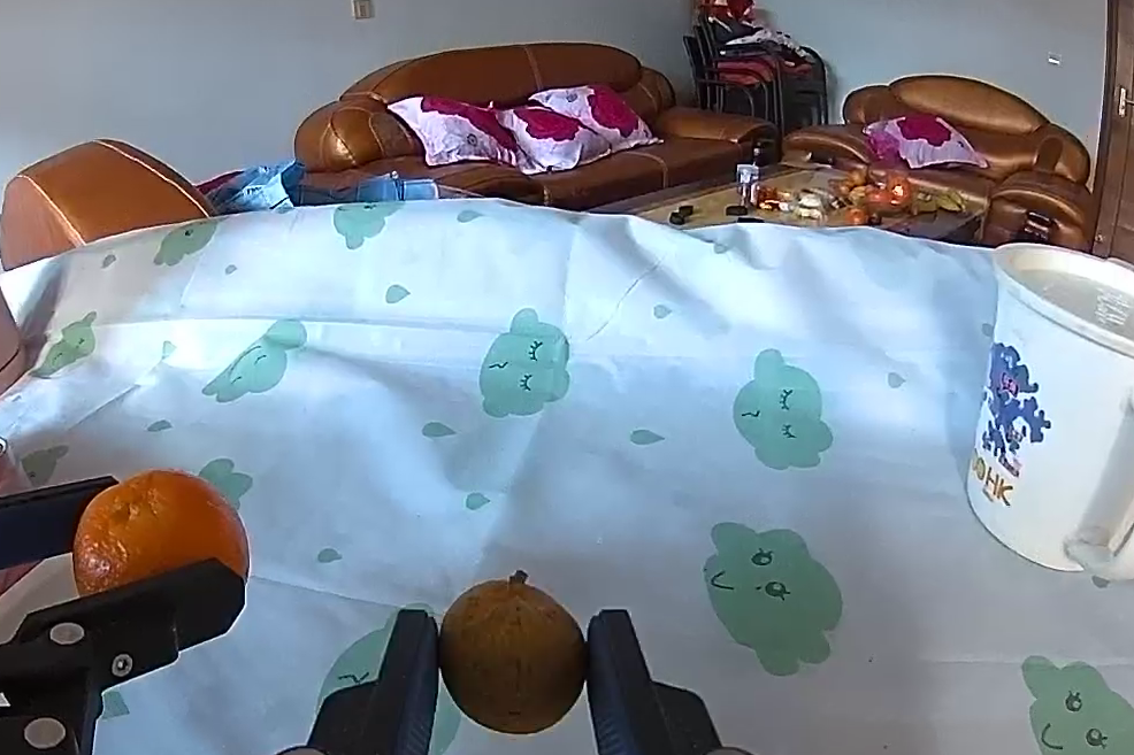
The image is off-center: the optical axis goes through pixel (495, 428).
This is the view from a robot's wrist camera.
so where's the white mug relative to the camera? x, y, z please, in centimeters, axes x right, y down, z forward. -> (18.1, -2.7, 15.6)
